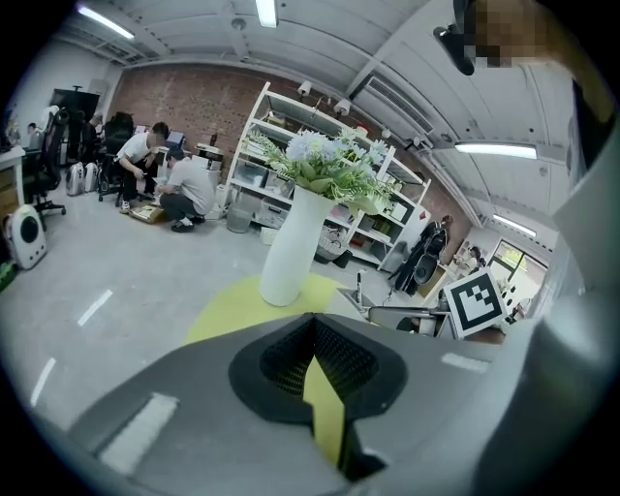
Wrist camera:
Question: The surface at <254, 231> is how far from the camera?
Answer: Approx. 201 cm.

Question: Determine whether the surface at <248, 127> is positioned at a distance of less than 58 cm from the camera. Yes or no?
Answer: No.

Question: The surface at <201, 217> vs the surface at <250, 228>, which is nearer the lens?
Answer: The surface at <201, 217>.

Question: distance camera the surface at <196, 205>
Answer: Approx. 117 cm.

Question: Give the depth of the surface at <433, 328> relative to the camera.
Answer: Approx. 14 cm.

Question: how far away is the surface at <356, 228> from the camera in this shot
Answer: Approx. 222 cm.

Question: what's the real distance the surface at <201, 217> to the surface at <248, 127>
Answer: Approx. 126 cm.

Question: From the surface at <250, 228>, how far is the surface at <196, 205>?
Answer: Approx. 91 cm.

